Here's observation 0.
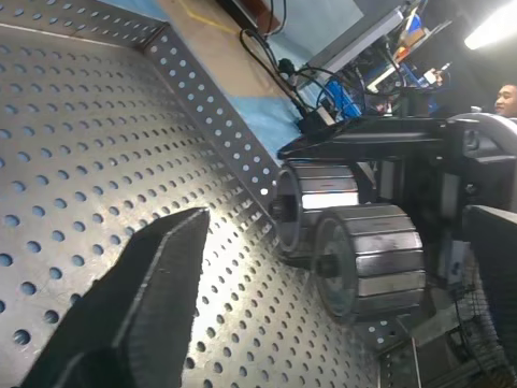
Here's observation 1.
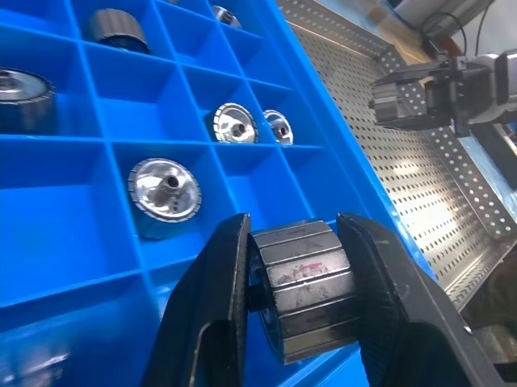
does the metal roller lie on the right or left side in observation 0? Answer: right
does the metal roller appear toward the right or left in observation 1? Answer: left
